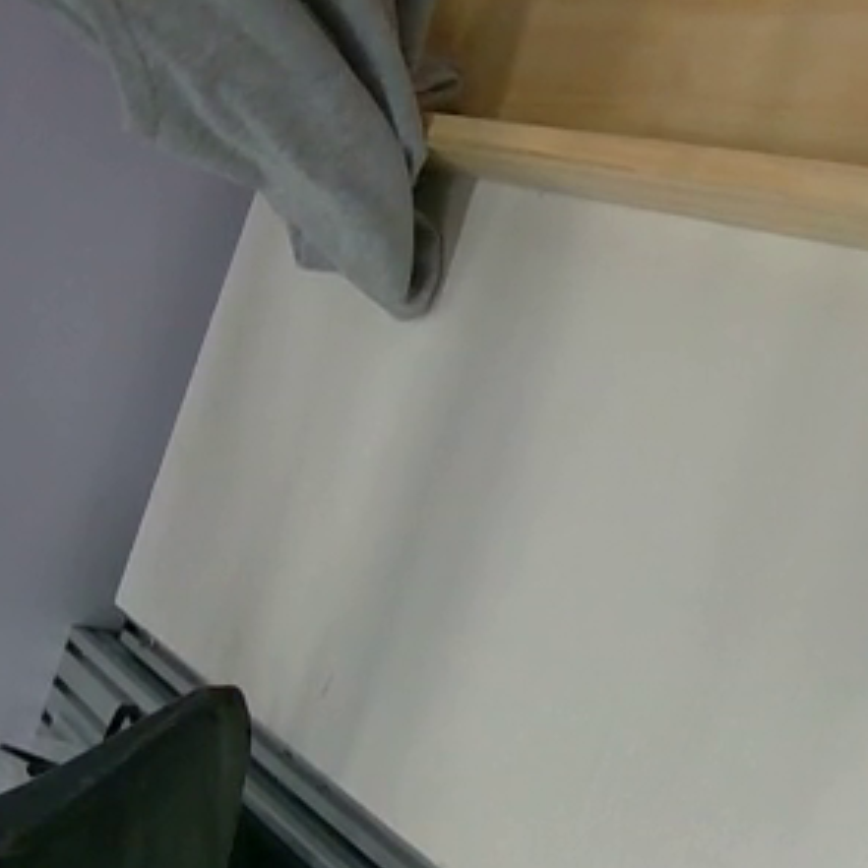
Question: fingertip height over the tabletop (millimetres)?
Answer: The fingertips are 283 millimetres off the tabletop.

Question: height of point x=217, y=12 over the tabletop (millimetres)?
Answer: Relative to the tabletop, the height of point x=217, y=12 is 169 millimetres.

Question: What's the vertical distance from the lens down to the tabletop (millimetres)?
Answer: The lens's height over the tabletop is 394 millimetres.

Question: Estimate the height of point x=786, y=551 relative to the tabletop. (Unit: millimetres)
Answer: Point x=786, y=551 is 0 millimetres above the tabletop.

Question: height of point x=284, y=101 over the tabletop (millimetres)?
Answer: Relative to the tabletop, the height of point x=284, y=101 is 123 millimetres.

